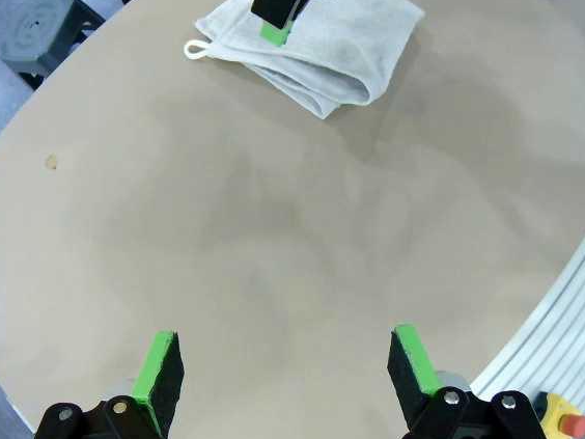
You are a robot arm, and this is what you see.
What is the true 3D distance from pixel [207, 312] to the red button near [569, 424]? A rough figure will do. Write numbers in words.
Fifty-four centimetres.
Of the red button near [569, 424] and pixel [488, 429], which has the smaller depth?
Pixel [488, 429].
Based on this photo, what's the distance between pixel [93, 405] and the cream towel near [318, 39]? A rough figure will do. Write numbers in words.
Forty-seven centimetres.
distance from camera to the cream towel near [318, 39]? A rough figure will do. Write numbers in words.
Thirty-seven centimetres.
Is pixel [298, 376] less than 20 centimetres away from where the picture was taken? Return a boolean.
False
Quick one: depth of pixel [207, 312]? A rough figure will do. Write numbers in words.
Thirty-five centimetres.
